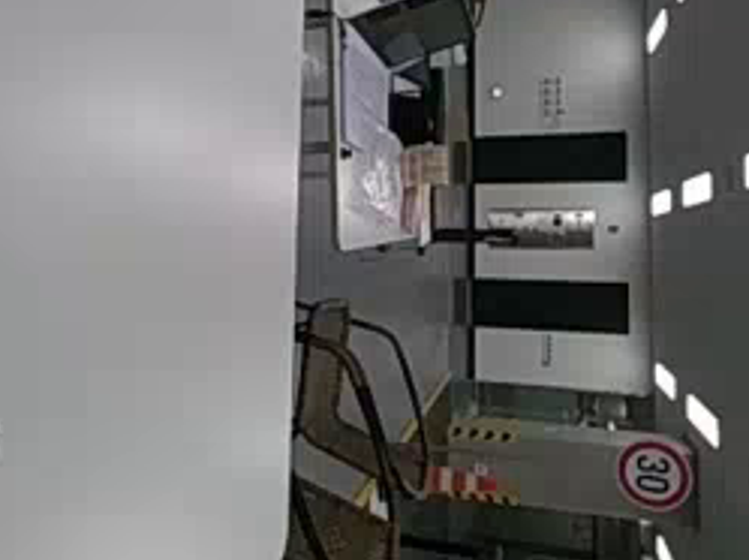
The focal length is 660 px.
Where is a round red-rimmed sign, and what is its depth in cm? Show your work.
Pixel: (654, 474)
Endpoints: (654, 441), (654, 510)
Span in the image = 510 − 441 = 69 px
Physical span ≈ 44.6 cm
Depth = focal length × physical span ÷ span in the image = 660 × 44.6 ÷ 69 = 426.6 cm
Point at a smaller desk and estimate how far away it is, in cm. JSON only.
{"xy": [347, 203], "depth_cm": 130.8}
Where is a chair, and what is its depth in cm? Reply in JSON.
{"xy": [332, 407], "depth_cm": 209.6}
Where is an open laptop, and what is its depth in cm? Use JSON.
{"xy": [425, 22], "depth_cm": 136.6}
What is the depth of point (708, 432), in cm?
634.2
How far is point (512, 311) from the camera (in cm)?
955.8
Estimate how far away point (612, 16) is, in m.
8.832
